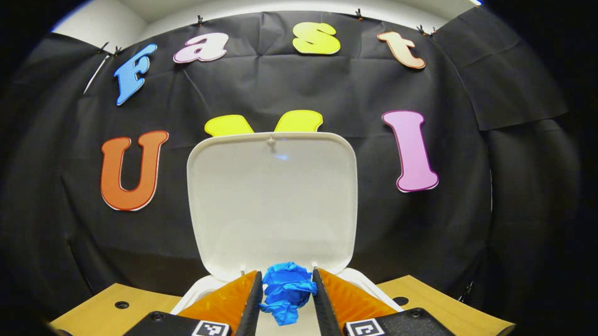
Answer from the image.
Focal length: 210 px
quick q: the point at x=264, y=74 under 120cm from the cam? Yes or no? Yes
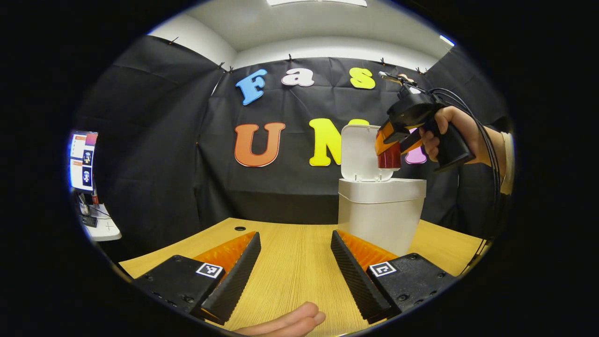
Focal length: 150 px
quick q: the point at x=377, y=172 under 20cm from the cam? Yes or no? No
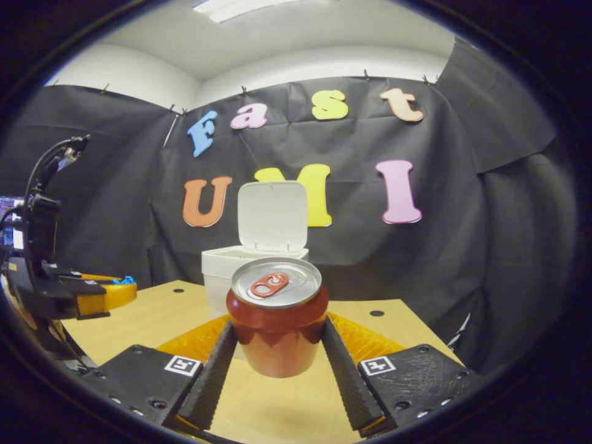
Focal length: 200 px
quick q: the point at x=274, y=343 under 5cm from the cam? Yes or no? No
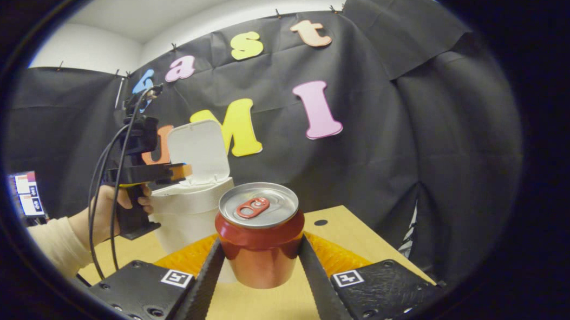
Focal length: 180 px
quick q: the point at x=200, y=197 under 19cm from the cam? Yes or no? No
